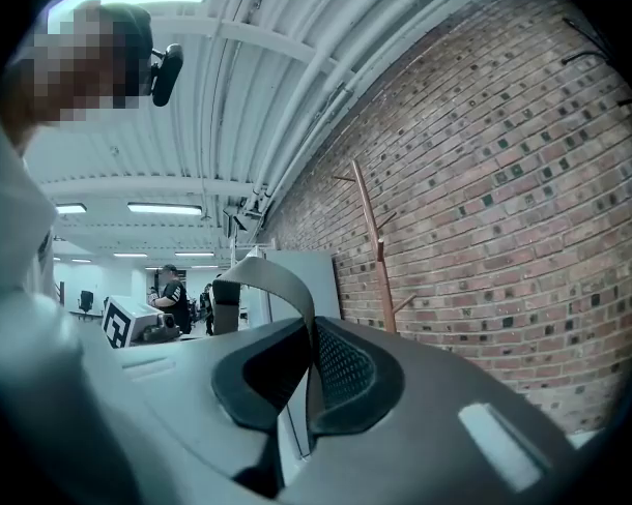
As far as I can tell, the spot at 421,155 is 0.60 m from the camera.
The nearer to the camera, of the spot at 231,143 and the spot at 188,237, is the spot at 231,143.
The z-distance from the camera to the spot at 305,106 is 1.05 m.
Along the camera's viewing axis, the spot at 253,237 is 3.58 m out.
Checking the spot at 395,328 against the spot at 218,227, the farther from the camera turns out to be the spot at 218,227.
